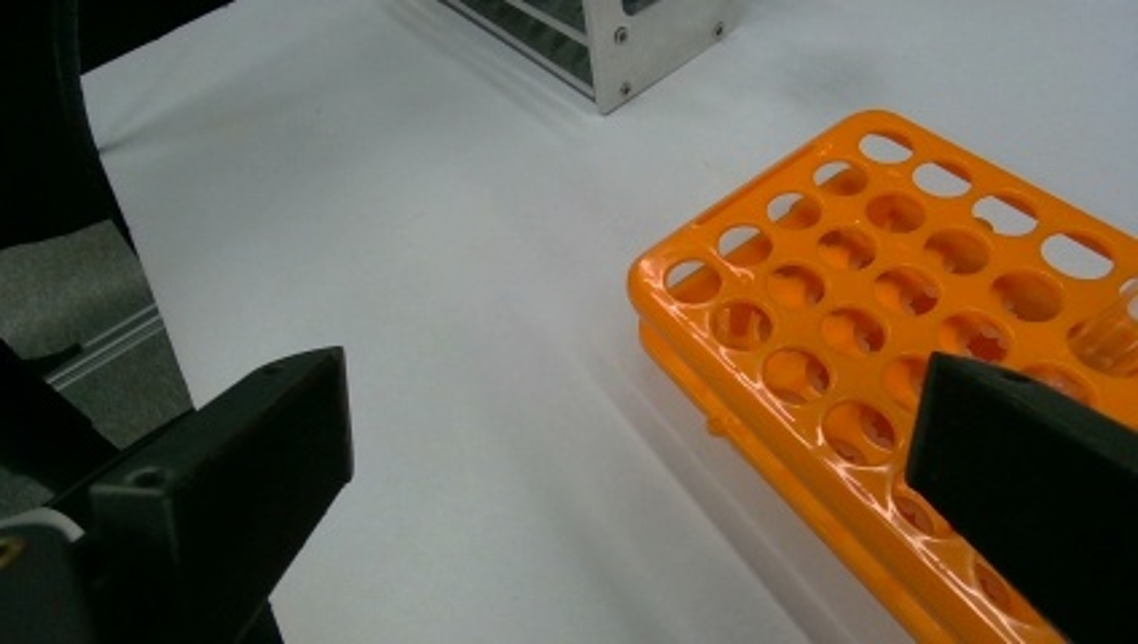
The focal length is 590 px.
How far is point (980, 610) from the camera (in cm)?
12.9
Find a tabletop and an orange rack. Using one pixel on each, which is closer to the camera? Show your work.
Tabletop: at (444, 269), depth ~ 27.8 cm
Orange rack: at (887, 309), depth ~ 17.2 cm
Compare the depths: 17.2 < 27.8
Answer: orange rack
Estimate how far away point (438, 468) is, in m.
0.22
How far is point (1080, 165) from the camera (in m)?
0.25
